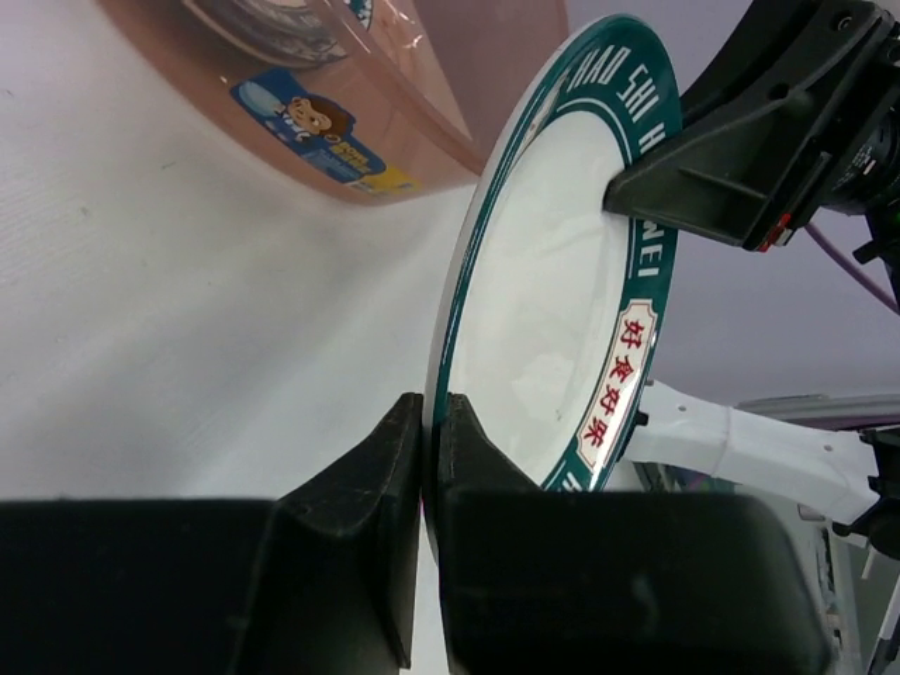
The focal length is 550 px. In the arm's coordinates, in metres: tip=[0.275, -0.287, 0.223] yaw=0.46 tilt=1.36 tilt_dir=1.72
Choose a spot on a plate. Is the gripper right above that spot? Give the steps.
Plate: pixel (557, 287)
Where the gripper would land: (84, 458)
Error right in the image: about 0.067 m
Error up in the image: about 0.056 m
Image right, in the arm's axes = (cos(yaw), sin(yaw)) = (cos(0.46), sin(0.46)) = (0.896, 0.444)
Image up, in the arm's axes = (-sin(yaw), cos(yaw)) = (-0.444, 0.896)
Move = error right * image right + error up * image up = 0.067 * (0.896, 0.444) + 0.056 * (-0.444, 0.896) = (0.035, 0.080) m
Goal = tip + move = (0.275, -0.287) + (0.035, 0.080) = (0.310, -0.207) m
Distance to move = sqrt(0.035^2 + 0.080^2) = 0.087 m
Lined up (within 0.02 m)? 0.087 >= 0.02, so no
